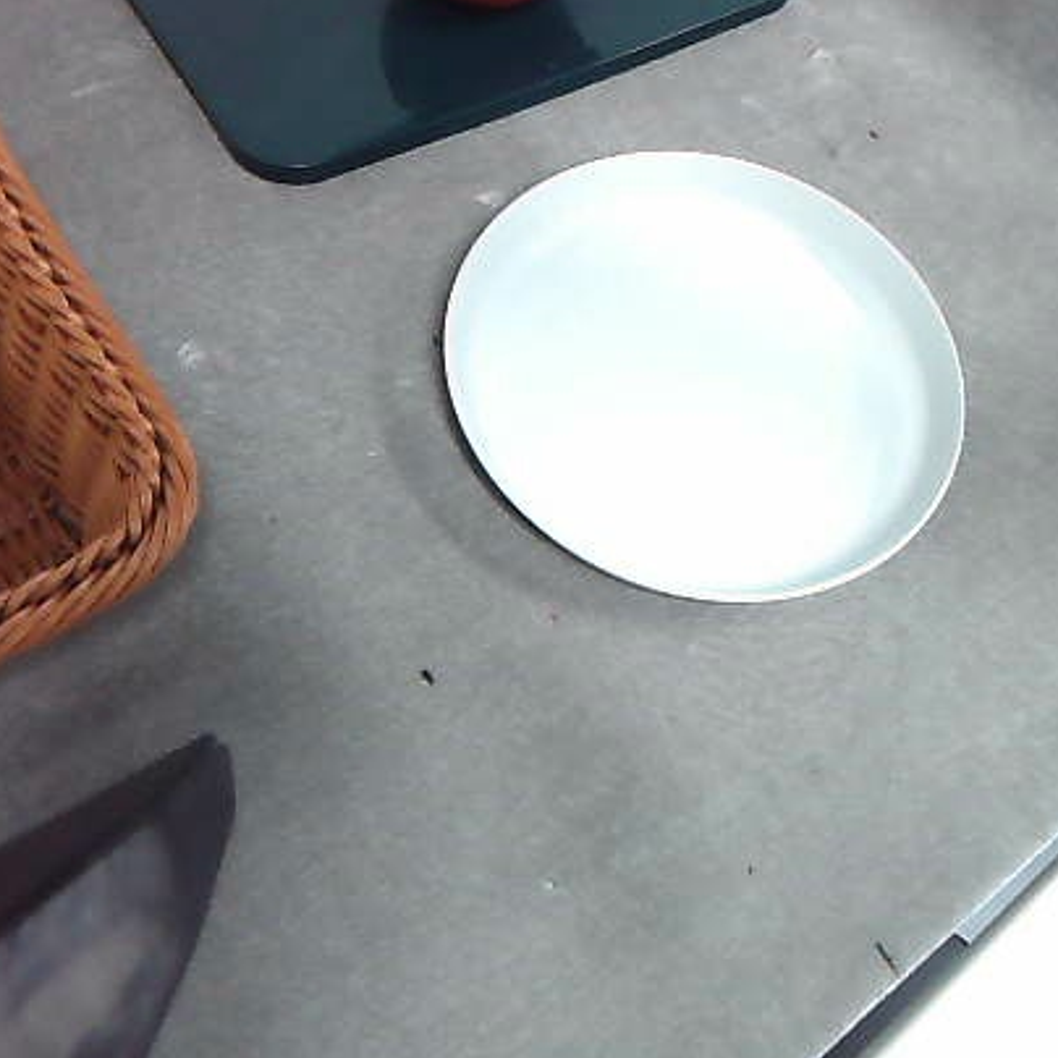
Which way, left or right, is the correct direction to pan the camera to centre the brown wicker basket located at (61, 504)?
A) right
B) left
=> B
With pixel x increasing to the right, is the tray located at (323, 58)'s x-coordinate minus the image centre's x positive or negative?
A) positive
B) negative
=> B
